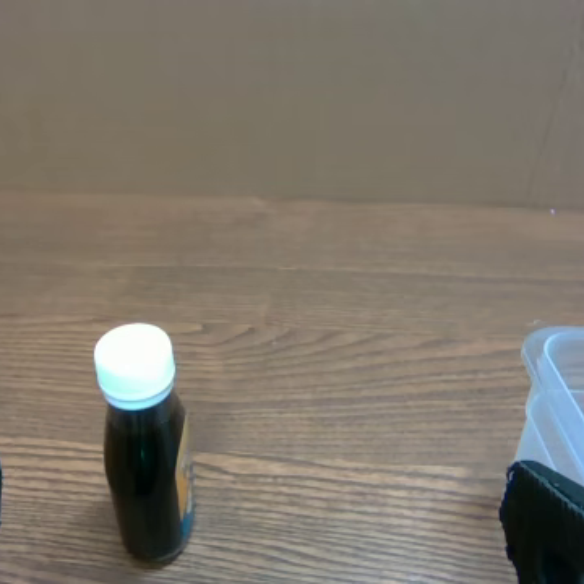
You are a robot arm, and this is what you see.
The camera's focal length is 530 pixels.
[request] If your eyes travel down the frame, which of the dark bottle at (x=148, y=469) or the white cap at (x=135, y=362) is the final one they meet?
[reply] the dark bottle
[request] If the white cap at (x=135, y=362) were pushed directly toward the centre of the photo, which way would it move in the image, left or right?
[reply] right
[request] Poking the dark bottle at (x=148, y=469) so it moves away from the image's vertical centre line: left or right side?
[reply] right
[request] Would the dark bottle at (x=148, y=469) have a bigger row number than the white cap at (x=135, y=362) in an image array where row 0 is the top?
[reply] yes
